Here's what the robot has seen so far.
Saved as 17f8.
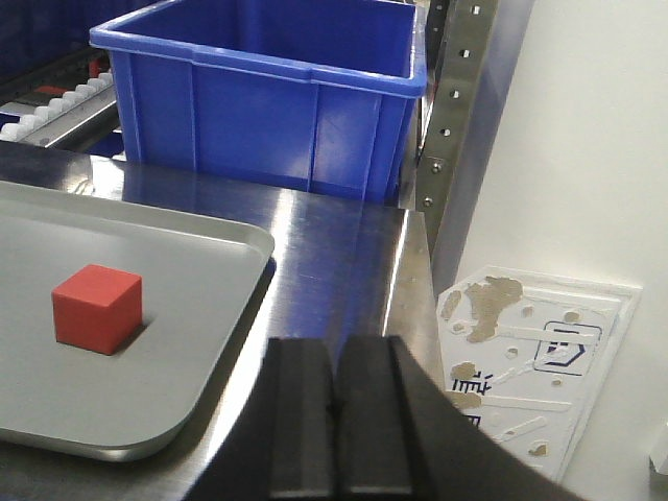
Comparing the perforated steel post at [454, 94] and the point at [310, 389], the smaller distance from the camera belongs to the point at [310, 389].
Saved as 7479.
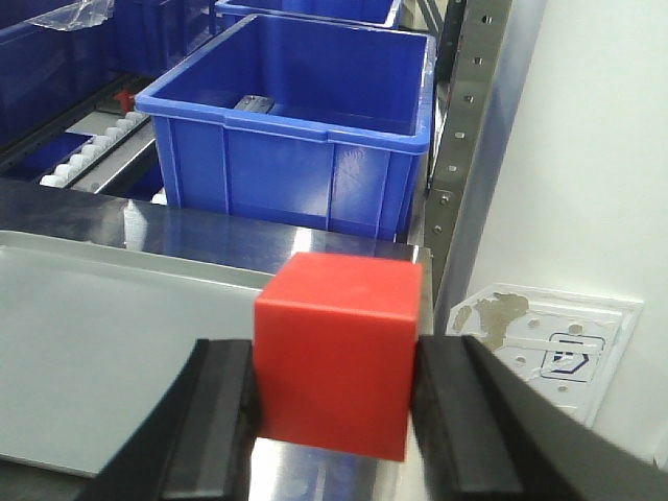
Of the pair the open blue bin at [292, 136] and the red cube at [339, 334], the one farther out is the open blue bin.
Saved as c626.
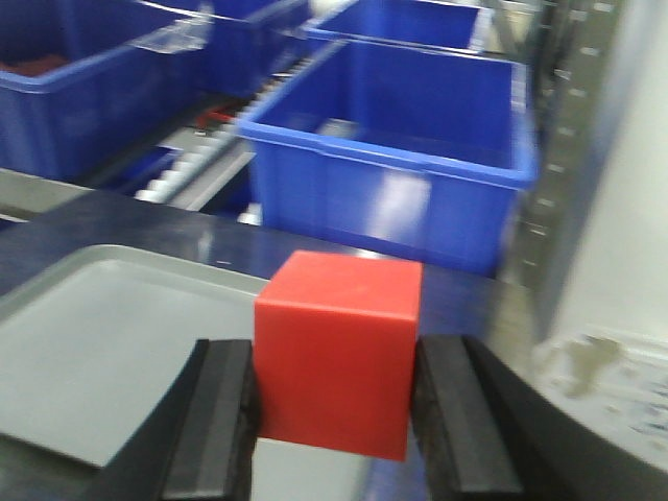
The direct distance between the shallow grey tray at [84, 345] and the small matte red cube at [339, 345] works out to 41.5 cm.
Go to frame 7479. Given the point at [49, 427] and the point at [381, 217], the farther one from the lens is the point at [381, 217].
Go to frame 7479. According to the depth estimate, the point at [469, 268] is 87.8 cm from the camera.
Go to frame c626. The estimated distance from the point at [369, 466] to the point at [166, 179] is 61.4 cm.
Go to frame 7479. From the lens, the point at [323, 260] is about 13.9 cm away.
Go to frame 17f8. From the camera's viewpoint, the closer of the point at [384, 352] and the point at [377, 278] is the point at [384, 352].
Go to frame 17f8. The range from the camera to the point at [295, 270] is 41.6 cm.
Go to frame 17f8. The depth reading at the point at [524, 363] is 86.6 cm.
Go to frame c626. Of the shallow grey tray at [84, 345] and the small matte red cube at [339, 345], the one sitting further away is the shallow grey tray.
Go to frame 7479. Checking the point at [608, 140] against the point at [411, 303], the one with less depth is the point at [411, 303].
